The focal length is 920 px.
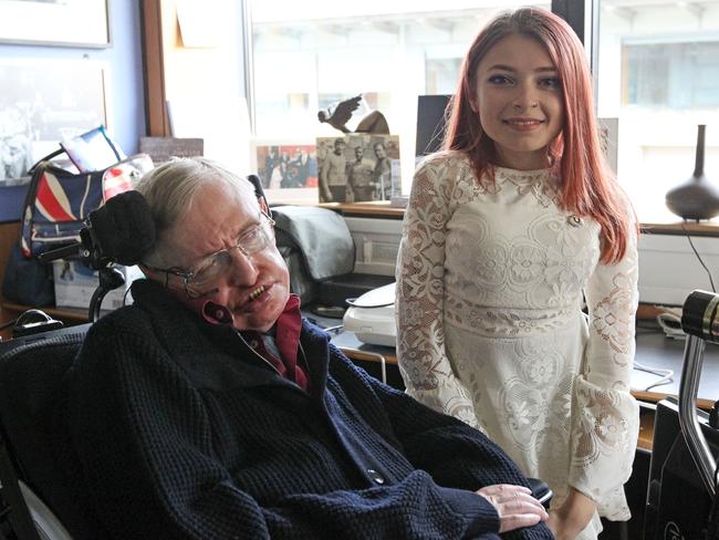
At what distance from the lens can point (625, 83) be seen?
2889 mm

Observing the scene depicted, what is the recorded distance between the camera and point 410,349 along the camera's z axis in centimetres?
163

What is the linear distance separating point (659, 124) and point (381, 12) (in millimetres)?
1129

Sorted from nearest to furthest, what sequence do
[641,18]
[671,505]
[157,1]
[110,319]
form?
[110,319] → [671,505] → [641,18] → [157,1]

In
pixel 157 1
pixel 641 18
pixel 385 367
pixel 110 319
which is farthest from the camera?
pixel 157 1

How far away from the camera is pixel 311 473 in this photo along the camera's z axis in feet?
4.36

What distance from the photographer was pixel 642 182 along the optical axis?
2873mm

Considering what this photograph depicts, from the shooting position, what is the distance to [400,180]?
308 cm

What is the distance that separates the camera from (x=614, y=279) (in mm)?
1635

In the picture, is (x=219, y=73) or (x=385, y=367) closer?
(x=385, y=367)

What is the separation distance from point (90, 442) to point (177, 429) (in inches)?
4.5

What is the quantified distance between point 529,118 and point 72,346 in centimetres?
85

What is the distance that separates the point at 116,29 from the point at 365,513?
2578 millimetres

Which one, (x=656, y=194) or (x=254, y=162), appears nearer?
(x=656, y=194)

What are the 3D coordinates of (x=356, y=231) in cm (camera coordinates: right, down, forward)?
(-1, -13, 307)

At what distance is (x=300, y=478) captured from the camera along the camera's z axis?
4.31ft

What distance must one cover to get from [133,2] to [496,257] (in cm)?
231

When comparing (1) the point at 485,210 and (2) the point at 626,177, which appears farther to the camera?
(2) the point at 626,177

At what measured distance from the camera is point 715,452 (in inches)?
58.4

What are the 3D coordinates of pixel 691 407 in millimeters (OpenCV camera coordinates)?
(461, 191, 1272)

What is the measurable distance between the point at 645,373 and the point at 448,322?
2.18 feet

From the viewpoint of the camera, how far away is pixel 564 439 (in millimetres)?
1692

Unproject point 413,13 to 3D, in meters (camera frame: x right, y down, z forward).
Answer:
(0.19, -0.92, 3.31)
